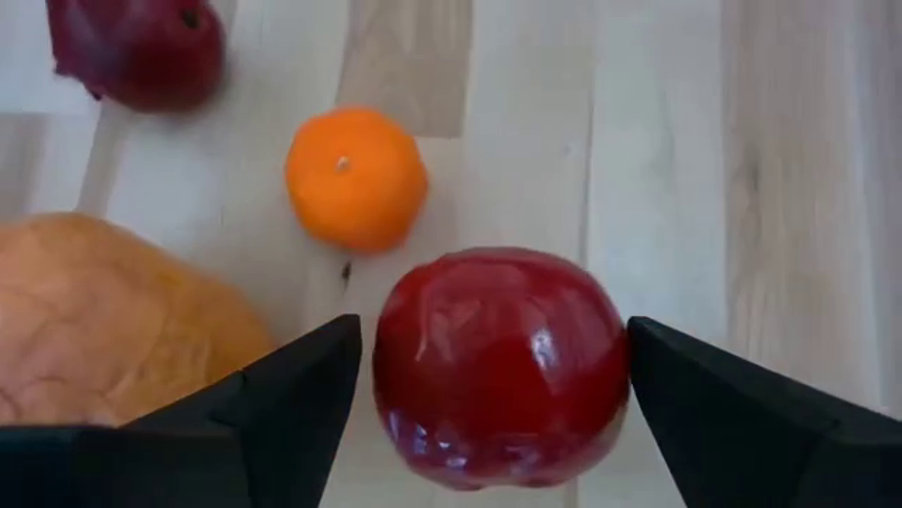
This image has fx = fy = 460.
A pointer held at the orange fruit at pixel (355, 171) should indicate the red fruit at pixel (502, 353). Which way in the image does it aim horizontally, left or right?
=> right
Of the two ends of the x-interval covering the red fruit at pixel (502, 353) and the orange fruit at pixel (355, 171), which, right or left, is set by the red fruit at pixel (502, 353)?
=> right
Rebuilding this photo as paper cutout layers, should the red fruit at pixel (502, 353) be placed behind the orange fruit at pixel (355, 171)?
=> no
